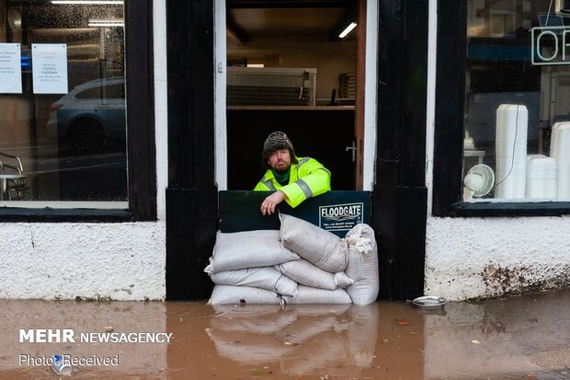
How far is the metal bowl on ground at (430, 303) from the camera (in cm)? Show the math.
Opposite edges: (411, 302), (446, 302)
Physical size ≈ 27.5 cm
Apparent size = 446 - 411 = 35 px
Focal length ≈ 680 px
Depth = focal length · physical size / apparent size = 680 · 27.5 / 35 = 534.3 cm
